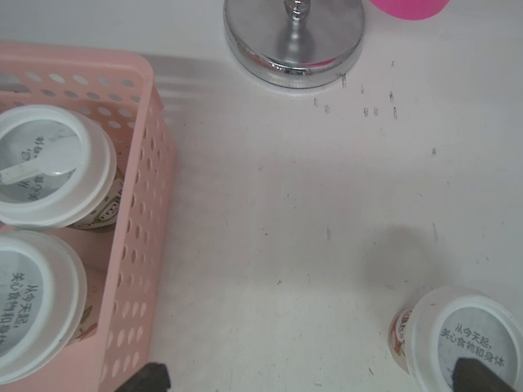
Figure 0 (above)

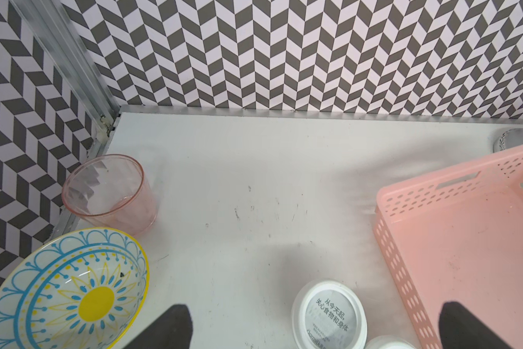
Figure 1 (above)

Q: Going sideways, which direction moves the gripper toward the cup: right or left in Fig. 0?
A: right
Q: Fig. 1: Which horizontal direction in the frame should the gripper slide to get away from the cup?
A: right
